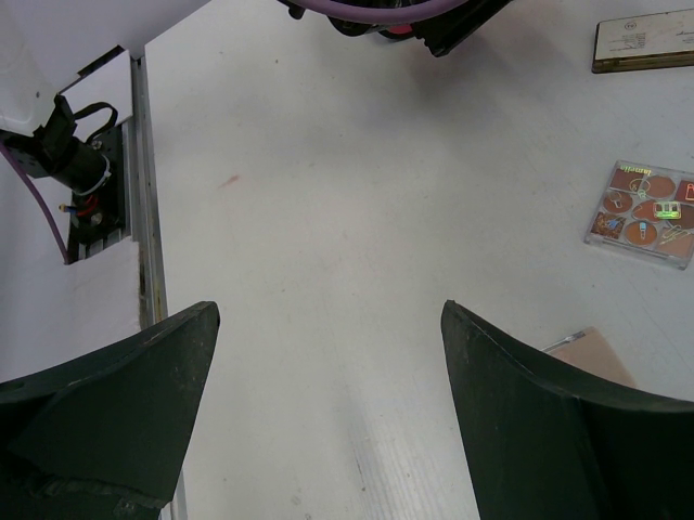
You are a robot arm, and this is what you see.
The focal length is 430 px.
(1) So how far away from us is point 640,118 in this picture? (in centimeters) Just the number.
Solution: 34.2
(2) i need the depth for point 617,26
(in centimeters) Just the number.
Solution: 37.2
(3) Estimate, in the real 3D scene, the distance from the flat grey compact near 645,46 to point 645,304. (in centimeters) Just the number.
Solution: 22.7
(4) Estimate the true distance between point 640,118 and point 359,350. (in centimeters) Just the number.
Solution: 29.7
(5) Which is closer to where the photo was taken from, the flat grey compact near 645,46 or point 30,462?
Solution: point 30,462
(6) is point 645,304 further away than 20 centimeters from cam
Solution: yes
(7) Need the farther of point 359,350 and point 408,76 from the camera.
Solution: point 408,76
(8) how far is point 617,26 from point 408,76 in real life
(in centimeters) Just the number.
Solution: 19.4
